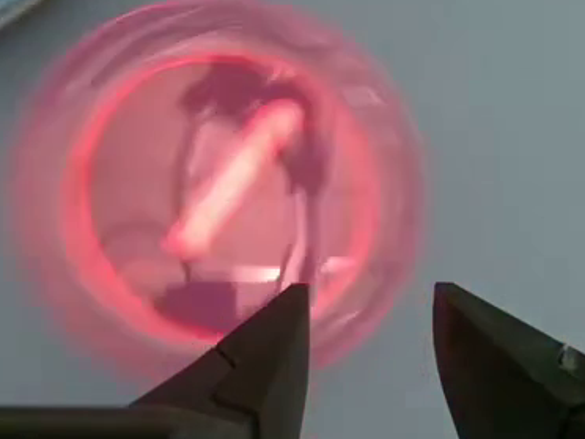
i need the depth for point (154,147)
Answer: 19.7 cm
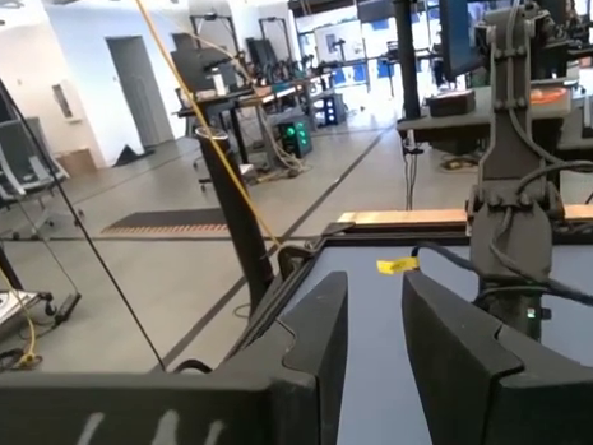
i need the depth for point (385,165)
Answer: 393.8 cm
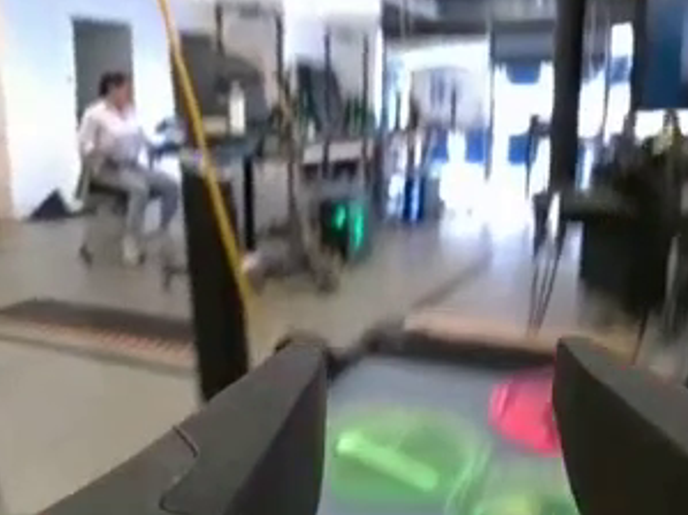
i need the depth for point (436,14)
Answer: 494.7 cm
